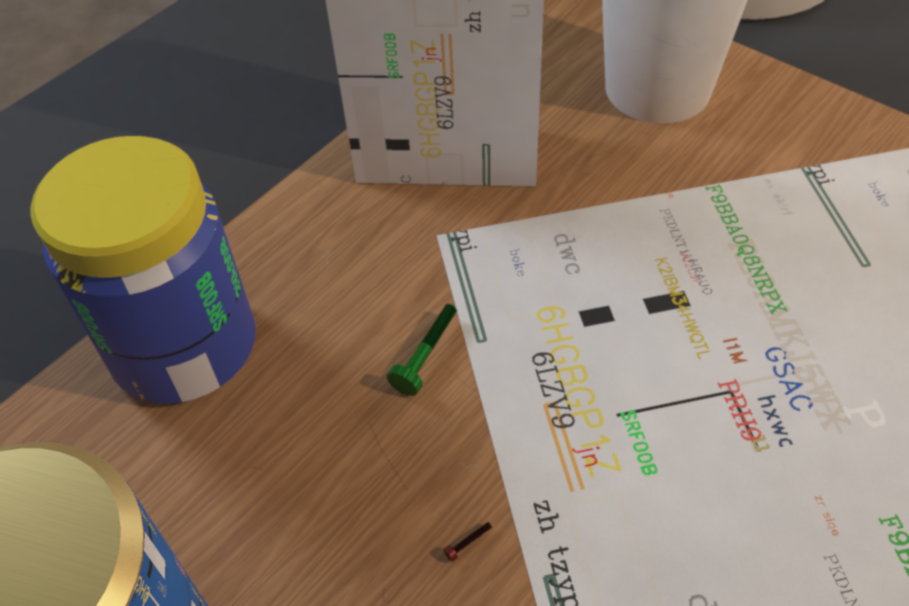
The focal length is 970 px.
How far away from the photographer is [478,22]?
15.23 inches

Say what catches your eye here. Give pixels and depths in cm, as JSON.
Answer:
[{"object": "bolt", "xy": [408, 373], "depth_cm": 38.1}]

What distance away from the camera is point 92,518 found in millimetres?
229

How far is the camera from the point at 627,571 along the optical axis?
34.2 centimetres

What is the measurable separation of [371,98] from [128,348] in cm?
15.1

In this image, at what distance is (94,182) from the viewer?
33.6 centimetres

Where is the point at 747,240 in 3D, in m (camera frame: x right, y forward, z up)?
(0.132, 0.434, 0.028)

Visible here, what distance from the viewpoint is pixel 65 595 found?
0.218m

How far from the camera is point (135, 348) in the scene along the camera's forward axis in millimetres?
355

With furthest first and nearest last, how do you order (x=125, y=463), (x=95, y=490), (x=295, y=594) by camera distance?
(x=125, y=463) > (x=295, y=594) > (x=95, y=490)

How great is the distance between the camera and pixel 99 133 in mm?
495

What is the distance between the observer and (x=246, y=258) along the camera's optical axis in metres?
0.438

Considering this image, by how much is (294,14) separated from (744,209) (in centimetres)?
27.6

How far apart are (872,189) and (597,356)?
0.535ft

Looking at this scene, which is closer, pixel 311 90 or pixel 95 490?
pixel 95 490

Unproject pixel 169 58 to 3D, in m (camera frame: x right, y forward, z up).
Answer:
(-0.156, 0.530, 0.134)

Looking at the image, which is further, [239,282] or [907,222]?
[907,222]

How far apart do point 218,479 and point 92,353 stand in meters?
0.087
